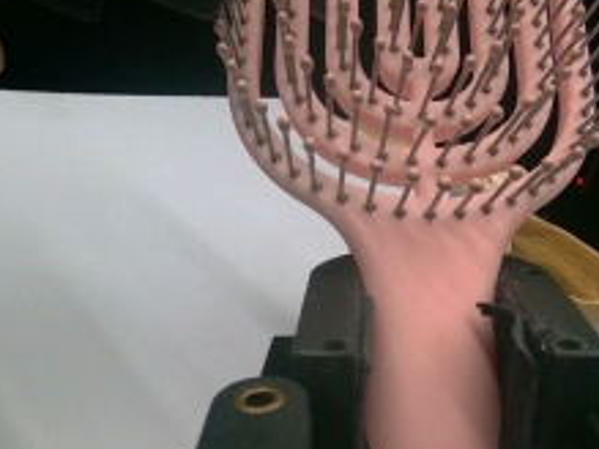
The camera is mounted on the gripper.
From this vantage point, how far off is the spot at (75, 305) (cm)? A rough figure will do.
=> 27
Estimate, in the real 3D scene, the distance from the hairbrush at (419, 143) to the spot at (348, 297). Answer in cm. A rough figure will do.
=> 3
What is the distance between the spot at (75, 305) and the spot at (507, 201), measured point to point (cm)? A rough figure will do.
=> 22
